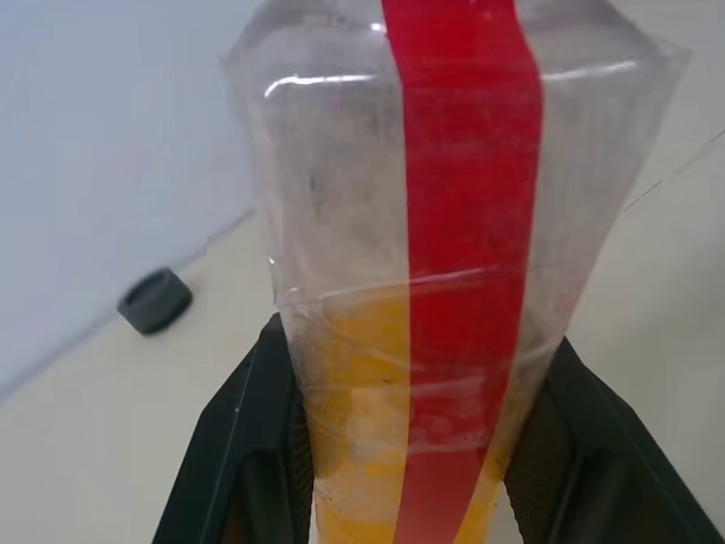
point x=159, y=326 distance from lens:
403 millimetres
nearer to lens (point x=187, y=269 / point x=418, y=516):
Point x=418, y=516
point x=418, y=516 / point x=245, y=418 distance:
33 millimetres
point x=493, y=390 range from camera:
62 millimetres
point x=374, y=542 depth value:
76 millimetres
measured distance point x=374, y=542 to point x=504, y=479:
24 millimetres
